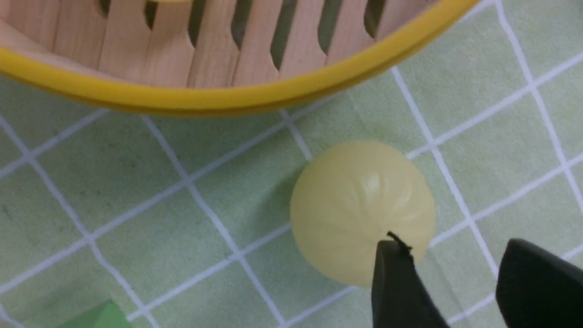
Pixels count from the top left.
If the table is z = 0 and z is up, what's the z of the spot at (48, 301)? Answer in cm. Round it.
0 cm
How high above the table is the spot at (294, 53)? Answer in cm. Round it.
2 cm
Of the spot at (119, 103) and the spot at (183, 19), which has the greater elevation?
the spot at (119, 103)
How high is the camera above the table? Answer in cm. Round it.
17 cm
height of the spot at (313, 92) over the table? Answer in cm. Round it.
7 cm
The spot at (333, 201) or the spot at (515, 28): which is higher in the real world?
the spot at (333, 201)
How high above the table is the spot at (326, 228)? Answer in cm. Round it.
3 cm
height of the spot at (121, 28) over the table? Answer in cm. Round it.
3 cm
